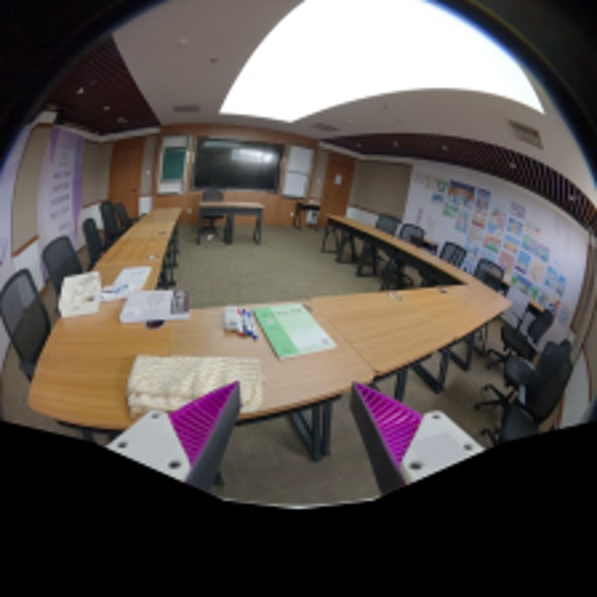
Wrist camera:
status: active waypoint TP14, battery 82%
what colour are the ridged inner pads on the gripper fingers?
they're a bright purple-magenta.

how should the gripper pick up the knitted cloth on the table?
pinch a fold and lift gently

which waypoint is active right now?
the active waypoint is TP14.

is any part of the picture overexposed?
yes, the big bright area on the ceiling is blown out to white.

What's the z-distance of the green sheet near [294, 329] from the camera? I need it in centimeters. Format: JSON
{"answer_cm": 83}

